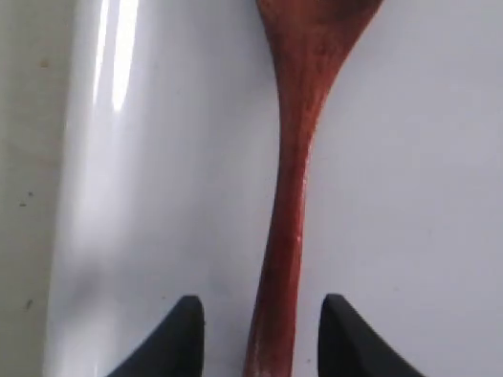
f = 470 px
Q1. gripper pushed 1cm where it points... still short of the wooden spoon? Return a boolean.
A1. true

Q2. Left or right of the gripper: the wooden spoon?
A2. right

Q3. Looking through the gripper camera, what's the vertical distance between the gripper's aim line and the wooden spoon? Answer in centimeters. Use signs: + is up.
A3. 7.2

